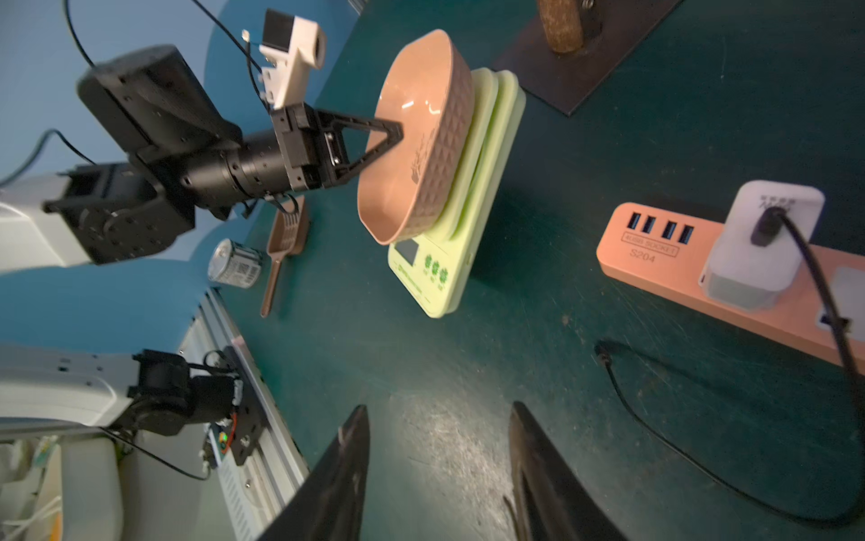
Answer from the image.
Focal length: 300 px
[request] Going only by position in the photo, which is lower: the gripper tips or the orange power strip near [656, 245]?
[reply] the gripper tips
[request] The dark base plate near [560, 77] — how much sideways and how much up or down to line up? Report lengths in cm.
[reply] right by 14 centimetres; up by 10 centimetres
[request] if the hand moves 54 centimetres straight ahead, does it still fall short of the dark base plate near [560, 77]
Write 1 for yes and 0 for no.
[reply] 0
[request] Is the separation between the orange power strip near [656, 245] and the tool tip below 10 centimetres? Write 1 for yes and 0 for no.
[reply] 0
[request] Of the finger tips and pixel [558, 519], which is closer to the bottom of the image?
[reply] pixel [558, 519]
